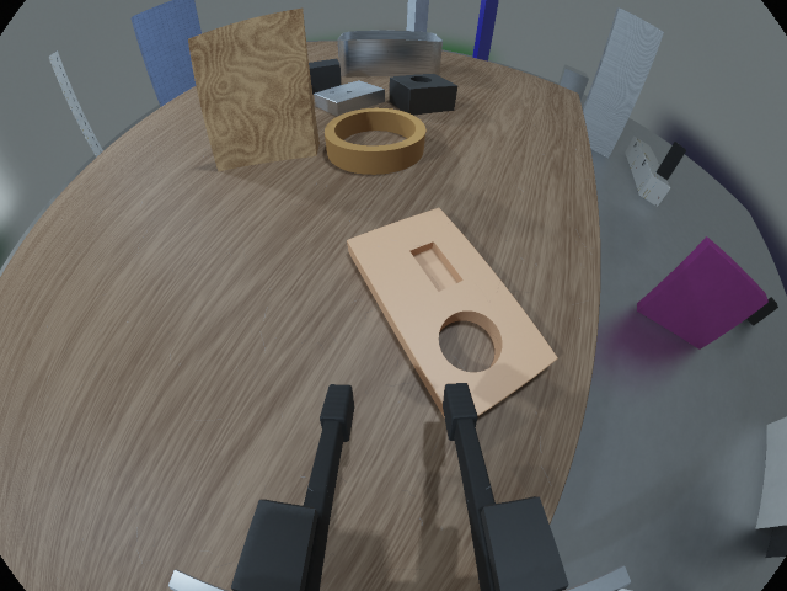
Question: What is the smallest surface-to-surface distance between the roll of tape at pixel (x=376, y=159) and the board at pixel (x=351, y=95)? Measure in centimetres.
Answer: 4.5

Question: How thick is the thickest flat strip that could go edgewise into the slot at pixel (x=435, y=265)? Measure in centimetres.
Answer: 1.8

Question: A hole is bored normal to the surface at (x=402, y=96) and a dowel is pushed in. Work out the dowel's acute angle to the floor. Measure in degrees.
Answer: 0

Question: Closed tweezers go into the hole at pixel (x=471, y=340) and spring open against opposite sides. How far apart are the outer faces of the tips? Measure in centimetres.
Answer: 3.5

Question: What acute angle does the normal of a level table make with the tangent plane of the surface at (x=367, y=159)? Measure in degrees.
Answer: 0

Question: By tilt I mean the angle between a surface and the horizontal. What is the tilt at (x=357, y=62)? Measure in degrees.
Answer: 90

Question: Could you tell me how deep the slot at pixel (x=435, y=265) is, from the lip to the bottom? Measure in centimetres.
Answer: 0.7

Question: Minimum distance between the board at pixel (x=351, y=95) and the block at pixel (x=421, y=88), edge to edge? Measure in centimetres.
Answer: 0.6

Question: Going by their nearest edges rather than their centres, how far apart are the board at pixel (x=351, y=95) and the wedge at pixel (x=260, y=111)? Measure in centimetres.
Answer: 6.6

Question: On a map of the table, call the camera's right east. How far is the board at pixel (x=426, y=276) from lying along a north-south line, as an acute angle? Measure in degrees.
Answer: 30

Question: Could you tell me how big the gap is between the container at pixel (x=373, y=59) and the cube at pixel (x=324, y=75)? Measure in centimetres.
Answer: 3.3

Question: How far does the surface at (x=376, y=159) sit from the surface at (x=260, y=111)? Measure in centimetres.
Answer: 12.1

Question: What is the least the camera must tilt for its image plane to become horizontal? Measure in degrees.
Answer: 31

